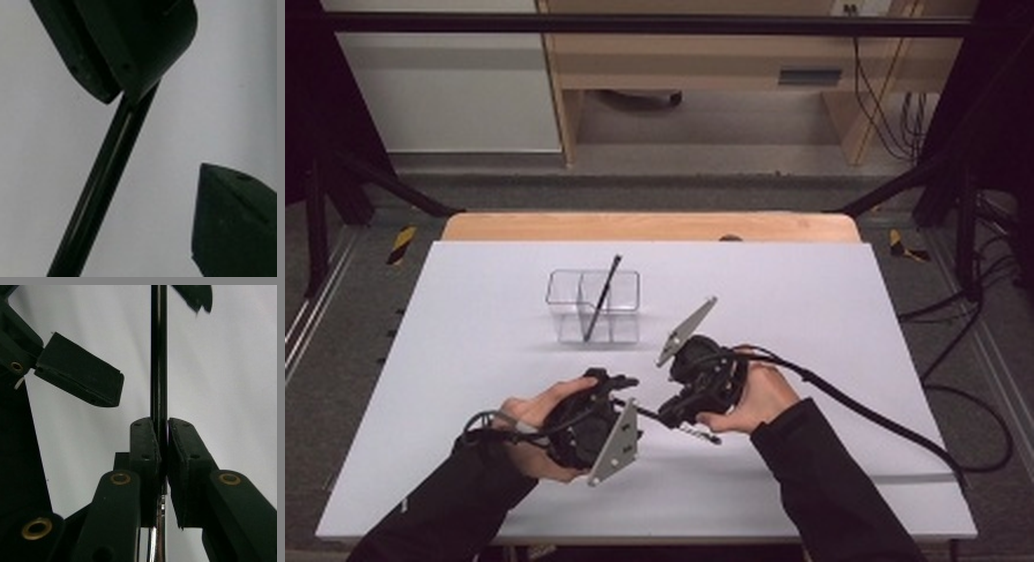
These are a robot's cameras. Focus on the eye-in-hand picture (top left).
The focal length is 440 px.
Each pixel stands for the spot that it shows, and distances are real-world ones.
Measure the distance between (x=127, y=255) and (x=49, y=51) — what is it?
0.13m

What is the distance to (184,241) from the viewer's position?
0.20m

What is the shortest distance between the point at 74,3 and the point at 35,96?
0.17 meters

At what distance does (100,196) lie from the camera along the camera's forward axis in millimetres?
107

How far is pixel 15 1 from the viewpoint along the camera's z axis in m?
0.30

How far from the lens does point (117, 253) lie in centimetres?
20.9

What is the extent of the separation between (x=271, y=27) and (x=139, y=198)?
0.302 ft

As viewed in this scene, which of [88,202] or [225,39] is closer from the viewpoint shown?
[88,202]

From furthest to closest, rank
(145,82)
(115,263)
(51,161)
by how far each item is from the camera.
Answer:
(51,161) > (115,263) > (145,82)

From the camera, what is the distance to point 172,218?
20.2cm

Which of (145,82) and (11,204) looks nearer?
(145,82)

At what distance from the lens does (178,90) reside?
220 millimetres

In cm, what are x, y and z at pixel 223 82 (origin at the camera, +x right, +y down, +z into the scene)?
(3.5, -2.4, 21.1)

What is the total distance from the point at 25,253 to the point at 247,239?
17.3cm

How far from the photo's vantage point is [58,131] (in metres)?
0.25

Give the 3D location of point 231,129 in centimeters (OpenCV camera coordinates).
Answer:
(3.7, -0.3, 20.2)

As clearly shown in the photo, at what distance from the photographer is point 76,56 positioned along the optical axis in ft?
0.36

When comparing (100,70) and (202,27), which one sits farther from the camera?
(202,27)

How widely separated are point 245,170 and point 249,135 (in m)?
0.01

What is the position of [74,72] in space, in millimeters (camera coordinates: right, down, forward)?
(-17, -17, 115)

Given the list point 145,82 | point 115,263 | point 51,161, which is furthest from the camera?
point 51,161

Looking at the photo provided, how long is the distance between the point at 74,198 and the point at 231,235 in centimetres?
14.7

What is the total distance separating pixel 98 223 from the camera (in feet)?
0.35
